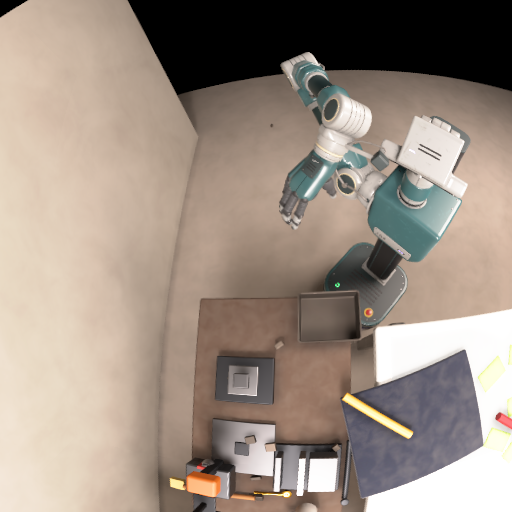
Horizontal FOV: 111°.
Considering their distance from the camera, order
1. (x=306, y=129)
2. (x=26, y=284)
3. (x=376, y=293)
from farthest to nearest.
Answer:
(x=306, y=129)
(x=376, y=293)
(x=26, y=284)

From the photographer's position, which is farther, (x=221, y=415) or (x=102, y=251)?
(x=102, y=251)

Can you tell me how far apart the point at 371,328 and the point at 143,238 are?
4.905 ft

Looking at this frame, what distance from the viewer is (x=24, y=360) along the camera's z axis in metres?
0.665

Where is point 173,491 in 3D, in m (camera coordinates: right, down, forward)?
(-0.560, 1.599, 1.237)

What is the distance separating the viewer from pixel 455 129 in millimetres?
466

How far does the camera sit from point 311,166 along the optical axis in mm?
475

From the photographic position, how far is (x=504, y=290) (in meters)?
1.278

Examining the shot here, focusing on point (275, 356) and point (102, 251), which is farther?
point (102, 251)

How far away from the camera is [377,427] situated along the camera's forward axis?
24.80 inches

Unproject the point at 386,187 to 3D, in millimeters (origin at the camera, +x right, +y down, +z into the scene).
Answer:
(321, -169, 585)

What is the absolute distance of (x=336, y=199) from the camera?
1824 mm

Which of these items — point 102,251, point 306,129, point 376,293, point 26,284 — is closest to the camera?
point 26,284

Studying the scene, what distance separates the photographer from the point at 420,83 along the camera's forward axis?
219.0 centimetres

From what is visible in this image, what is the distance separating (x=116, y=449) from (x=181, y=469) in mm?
526

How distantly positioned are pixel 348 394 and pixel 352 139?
2.231 feet

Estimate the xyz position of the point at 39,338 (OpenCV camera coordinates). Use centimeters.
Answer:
(-84.4, 32.2, 75.8)

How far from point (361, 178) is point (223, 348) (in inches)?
27.85

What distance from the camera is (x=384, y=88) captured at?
2.230m

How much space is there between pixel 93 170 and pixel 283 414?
1350 mm

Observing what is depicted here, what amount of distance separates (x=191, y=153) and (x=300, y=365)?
2.078 metres

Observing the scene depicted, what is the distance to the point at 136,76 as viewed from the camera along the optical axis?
1.356 m

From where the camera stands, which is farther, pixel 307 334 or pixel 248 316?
pixel 248 316
